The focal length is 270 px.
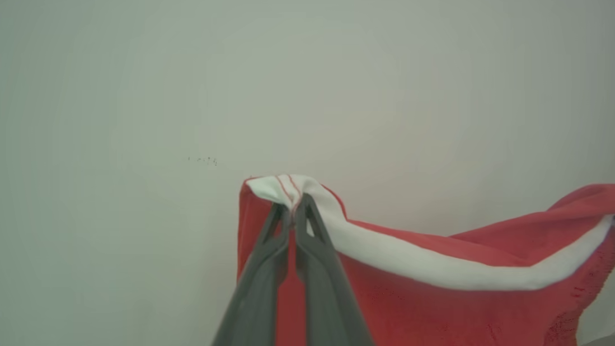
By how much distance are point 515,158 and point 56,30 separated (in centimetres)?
70.8

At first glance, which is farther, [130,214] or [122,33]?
[130,214]

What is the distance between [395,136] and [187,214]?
0.304 metres

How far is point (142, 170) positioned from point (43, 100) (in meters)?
0.072

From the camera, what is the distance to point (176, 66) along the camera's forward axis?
190 mm

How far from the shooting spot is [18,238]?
165 mm

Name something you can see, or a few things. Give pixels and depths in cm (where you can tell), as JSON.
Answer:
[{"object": "plain pale wall", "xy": [154, 94], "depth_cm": 18.7}, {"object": "garment", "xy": [456, 324]}]

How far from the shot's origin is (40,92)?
15.9 centimetres

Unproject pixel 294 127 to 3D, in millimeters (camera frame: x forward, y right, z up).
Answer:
(234, -12, 38)

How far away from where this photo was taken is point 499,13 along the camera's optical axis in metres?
0.419

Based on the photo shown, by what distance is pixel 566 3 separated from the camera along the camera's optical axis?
46.8cm

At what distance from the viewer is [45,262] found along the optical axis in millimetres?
175

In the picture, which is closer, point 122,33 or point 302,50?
point 122,33

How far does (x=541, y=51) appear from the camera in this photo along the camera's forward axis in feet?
1.528

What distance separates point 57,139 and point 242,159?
12.5 cm

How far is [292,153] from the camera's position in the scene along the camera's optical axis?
23.8 centimetres

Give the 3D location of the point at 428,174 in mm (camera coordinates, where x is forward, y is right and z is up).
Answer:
(467, 200, -3)

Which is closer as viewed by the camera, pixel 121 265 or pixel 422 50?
pixel 121 265
